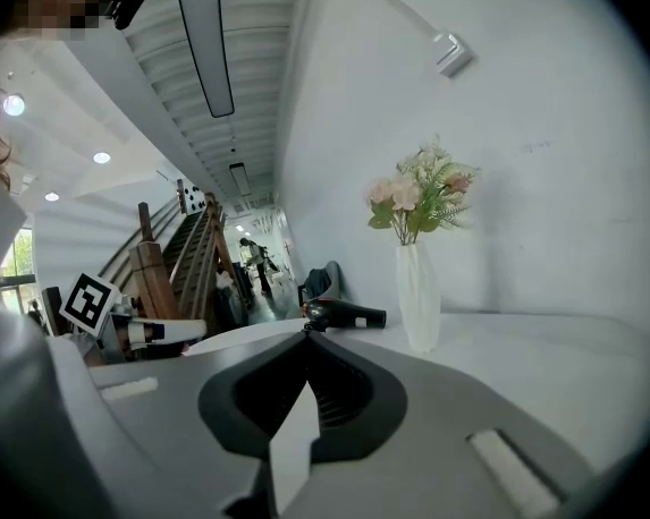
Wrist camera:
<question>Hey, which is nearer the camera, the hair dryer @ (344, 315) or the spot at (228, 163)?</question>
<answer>The hair dryer @ (344, 315).</answer>
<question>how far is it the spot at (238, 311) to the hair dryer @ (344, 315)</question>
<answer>2.32 meters.</answer>
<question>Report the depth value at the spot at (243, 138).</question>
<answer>1.81 meters.</answer>
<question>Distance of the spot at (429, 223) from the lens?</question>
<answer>0.27 meters.</answer>
